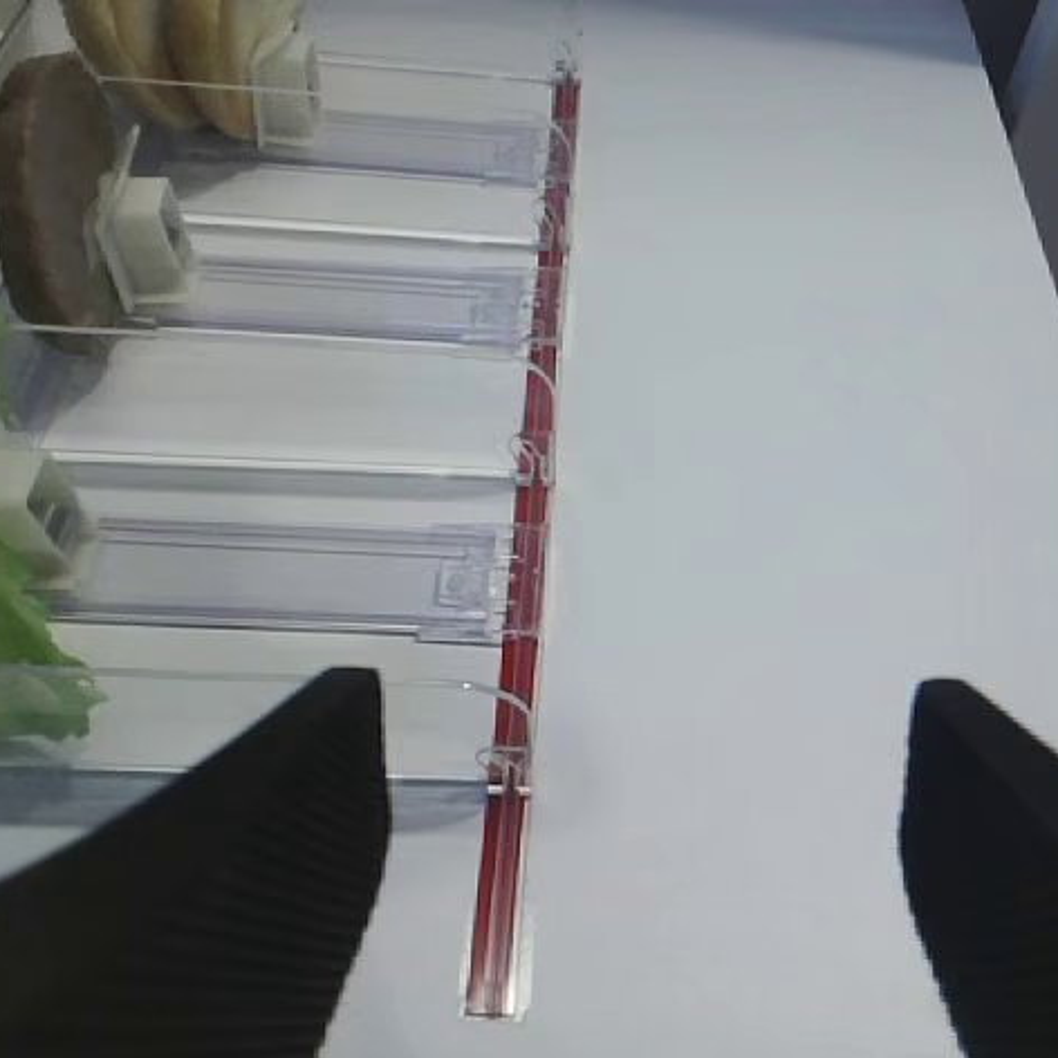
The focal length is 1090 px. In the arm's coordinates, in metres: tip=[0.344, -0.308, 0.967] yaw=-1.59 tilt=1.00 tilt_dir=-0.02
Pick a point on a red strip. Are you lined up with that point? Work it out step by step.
Red strip: pixel (525, 563)
Spot straight below the gripper: (649, 1031)
Gap right in the image ≈ -0.039 m
Gap up in the image ≈ 0.132 m
Image right, in the arm's axes = (cos(yaw), sin(yaw)) = (cos(-1.59), sin(-1.59)) = (-0.019, -1.000)
Image up, in the arm's axes = (-sin(yaw), cos(yaw)) = (1.000, -0.019)
Move = gap right × image right + gap up × image up = -0.039 × (-0.019, -1.000) + 0.132 × (1.000, -0.019) = (0.133, 0.036) m
New position = tip + move = (0.344, -0.308) + (0.133, 0.036) = (0.477, -0.272) m
Distance to move = √(0.133² + 0.036²) = 0.138 m
Lined up (within 0.02 m)? 0.138 ≥ 0.02, so no
